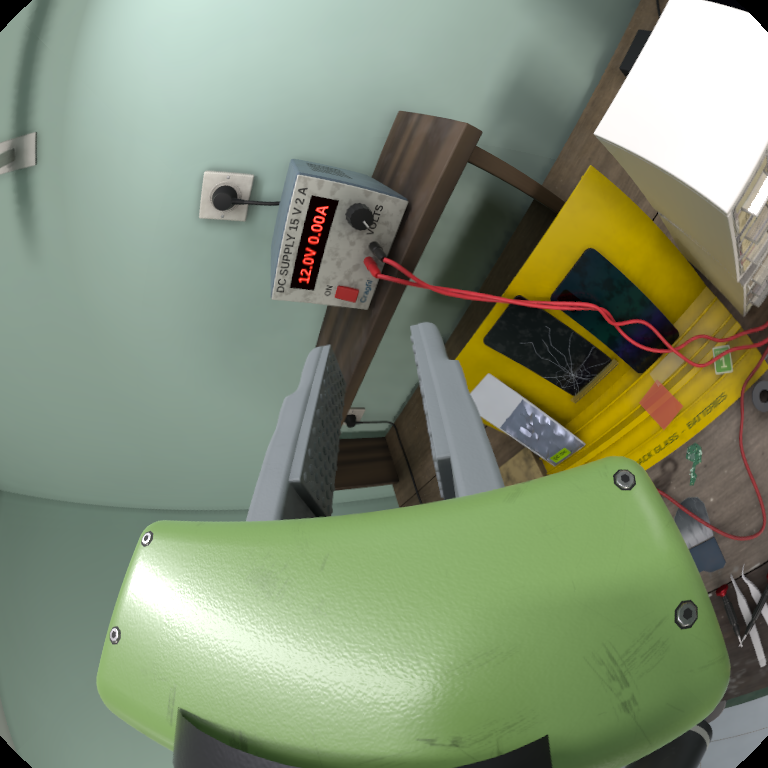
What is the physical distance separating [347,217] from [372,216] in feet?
0.071

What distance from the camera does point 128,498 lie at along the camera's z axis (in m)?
0.868

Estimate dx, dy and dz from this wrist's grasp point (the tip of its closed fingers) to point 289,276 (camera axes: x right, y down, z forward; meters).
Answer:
(-0.083, -0.079, 0.122)

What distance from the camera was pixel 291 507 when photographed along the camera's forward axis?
72mm

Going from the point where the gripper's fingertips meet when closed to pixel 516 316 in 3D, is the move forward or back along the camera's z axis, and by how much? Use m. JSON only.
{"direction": "forward", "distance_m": 0.150}

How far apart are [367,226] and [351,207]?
0.072ft

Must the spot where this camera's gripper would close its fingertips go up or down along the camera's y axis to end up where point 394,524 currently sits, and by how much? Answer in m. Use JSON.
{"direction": "down", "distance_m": 0.041}

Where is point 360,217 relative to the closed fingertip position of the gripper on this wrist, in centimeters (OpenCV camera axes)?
(-1.6, -11.7, 8.7)

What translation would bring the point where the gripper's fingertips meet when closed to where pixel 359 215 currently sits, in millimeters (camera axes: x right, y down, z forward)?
(-16, -118, 85)

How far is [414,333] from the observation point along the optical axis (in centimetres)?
12.0

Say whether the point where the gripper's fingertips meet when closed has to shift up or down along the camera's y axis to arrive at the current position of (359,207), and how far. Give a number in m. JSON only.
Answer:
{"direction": "up", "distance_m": 0.125}

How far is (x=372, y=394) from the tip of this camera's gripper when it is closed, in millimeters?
620

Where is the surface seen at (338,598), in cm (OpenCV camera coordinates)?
(-0.6, 3.0, 3.7)

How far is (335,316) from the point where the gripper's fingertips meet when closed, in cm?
31.7

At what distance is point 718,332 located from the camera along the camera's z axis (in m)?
0.189

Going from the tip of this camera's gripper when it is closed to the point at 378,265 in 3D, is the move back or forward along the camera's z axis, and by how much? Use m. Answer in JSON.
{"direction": "forward", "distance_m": 0.142}

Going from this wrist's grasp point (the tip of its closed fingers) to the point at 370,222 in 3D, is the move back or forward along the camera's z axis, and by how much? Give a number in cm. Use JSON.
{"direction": "forward", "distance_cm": 9.3}

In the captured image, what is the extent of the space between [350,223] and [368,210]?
1.8 centimetres

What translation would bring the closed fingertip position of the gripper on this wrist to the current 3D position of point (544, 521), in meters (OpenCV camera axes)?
(0.027, 0.039, -0.107)

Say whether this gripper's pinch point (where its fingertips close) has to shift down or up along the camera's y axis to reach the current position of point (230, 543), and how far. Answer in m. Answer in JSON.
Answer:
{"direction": "down", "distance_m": 0.048}
